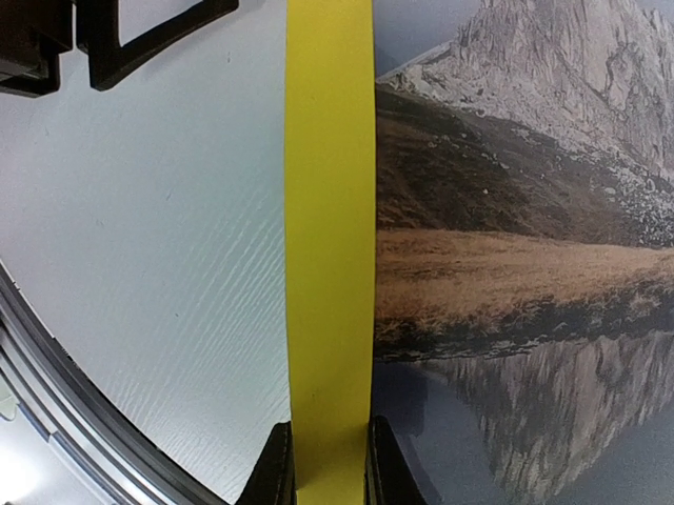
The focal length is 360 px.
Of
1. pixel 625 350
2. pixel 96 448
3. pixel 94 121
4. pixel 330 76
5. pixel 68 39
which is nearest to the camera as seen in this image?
pixel 330 76

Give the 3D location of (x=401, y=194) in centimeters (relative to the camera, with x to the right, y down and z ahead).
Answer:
(3.1, -2.6, 15.4)

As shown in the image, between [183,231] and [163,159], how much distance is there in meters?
0.041

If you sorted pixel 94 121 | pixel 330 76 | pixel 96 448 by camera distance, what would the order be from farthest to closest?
1. pixel 96 448
2. pixel 94 121
3. pixel 330 76

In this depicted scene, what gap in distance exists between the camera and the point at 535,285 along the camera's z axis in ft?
0.487

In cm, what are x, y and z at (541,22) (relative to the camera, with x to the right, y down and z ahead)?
(10.3, -11.2, 13.0)

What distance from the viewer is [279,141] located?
6.44 inches

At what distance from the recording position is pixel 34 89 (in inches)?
4.27

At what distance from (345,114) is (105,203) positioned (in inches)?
6.74

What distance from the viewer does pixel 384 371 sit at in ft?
0.540

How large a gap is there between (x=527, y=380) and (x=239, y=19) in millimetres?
235

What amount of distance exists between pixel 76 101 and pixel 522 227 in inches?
10.74

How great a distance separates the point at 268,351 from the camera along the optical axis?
18.1 cm

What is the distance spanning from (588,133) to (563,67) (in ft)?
0.110

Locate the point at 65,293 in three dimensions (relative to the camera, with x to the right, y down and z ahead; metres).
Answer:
(-0.186, 0.028, 0.208)

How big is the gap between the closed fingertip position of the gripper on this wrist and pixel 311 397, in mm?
13

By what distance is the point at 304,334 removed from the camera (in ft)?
0.309

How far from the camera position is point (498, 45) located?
138 millimetres

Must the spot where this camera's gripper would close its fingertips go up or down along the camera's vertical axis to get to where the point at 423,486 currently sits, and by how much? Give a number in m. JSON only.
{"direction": "down", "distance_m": 0.080}

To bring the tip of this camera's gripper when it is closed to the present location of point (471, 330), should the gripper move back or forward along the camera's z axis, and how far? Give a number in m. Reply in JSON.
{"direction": "forward", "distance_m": 0.064}

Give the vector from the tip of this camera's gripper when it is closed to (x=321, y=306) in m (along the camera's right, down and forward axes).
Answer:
(-0.001, -0.038, 0.001)

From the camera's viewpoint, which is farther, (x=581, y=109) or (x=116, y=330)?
(x=116, y=330)

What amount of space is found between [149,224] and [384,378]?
14.9 cm

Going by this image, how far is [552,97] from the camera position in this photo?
0.135 metres

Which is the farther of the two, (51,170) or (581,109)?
(51,170)

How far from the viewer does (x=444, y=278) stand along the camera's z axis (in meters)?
0.156

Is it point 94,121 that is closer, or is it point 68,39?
point 68,39
